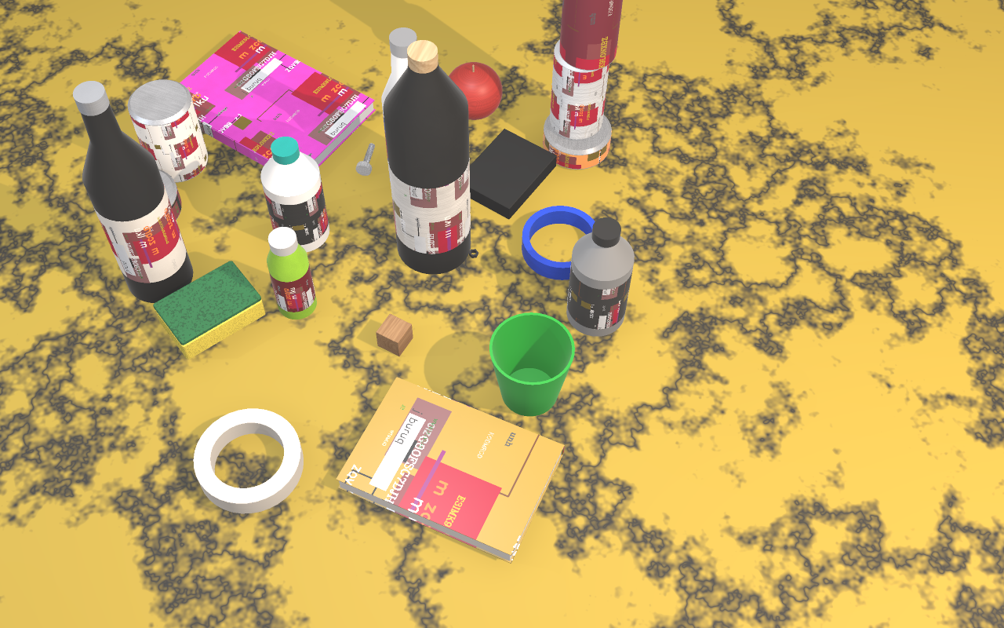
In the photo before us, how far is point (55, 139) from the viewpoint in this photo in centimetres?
150.3

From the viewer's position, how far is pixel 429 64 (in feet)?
3.791

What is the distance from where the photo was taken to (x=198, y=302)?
1.321 m

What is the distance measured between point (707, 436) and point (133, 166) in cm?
66.2

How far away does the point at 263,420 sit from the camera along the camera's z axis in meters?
1.252

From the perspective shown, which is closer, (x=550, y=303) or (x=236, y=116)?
(x=550, y=303)

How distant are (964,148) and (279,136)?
869 mm

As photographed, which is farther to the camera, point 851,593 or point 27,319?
point 27,319

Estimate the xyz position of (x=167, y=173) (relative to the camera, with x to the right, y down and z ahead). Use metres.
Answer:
(-0.408, -0.172, 1.445)

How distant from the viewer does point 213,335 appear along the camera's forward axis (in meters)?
1.318

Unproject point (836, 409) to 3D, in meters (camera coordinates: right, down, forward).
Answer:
(0.366, 0.104, 1.295)

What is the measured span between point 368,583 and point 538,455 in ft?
0.712

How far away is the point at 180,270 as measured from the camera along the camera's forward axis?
134.7cm

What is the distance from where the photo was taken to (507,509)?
120.1 centimetres

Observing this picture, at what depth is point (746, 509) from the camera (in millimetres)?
1227

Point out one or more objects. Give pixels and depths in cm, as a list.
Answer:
- book [452,469]: 122.6 cm
- bottle [296,193]: 132.0 cm

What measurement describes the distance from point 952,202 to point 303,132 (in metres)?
0.810
